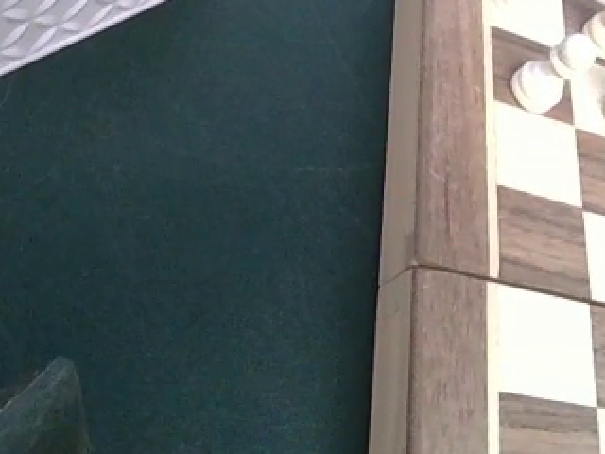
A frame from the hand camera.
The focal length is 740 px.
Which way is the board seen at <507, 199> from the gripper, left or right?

Right

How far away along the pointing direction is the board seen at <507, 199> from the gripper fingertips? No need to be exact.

Approx. 116 millimetres

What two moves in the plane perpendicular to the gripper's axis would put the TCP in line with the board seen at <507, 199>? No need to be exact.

Right: 42 millimetres / down: 33 millimetres

